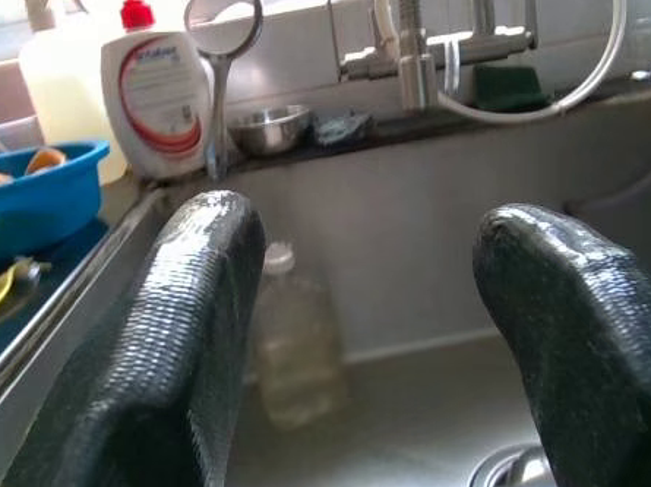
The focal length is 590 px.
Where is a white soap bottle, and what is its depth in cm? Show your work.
Location: (154, 84)
Opposite edges: (141, 0), (170, 178)
Apparent size = sqrt((170 - 141)^2 + (178 - 0)^2) = 180 px
True size: about 16.1 cm
Distance = focal length * true size / apparent size = 590 * 16.1 / 180 = 52.8 cm
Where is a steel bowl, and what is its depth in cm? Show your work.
Location: (268, 132)
Opposite edges: (233, 138), (311, 125)
Apparent size = sqrt((311 - 233)^2 + (138 - 125)^2) = 79 px
True size: about 7.5 cm
Distance = focal length * true size / apparent size = 590 * 7.5 / 79 = 56.0 cm
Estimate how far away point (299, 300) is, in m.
0.507
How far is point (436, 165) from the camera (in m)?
0.558
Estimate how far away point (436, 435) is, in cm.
49.3
